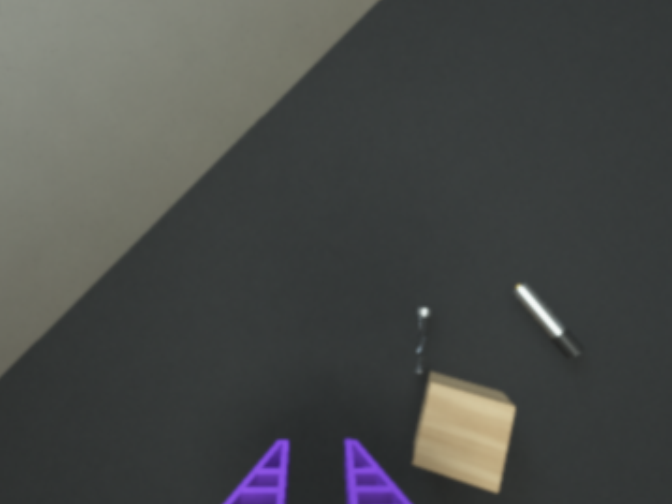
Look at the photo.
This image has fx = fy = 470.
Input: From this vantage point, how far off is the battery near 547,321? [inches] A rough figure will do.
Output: I'd say 10 in.
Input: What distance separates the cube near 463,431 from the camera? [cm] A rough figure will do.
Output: Its depth is about 23 cm.
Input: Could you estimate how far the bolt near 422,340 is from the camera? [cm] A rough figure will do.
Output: Its depth is about 27 cm.
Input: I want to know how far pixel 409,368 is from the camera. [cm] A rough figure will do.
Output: It's about 28 cm away.
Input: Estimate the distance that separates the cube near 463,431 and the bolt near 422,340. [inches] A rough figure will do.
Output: Looks like 2 in.
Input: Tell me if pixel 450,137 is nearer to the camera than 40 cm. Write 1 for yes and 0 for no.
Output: 1
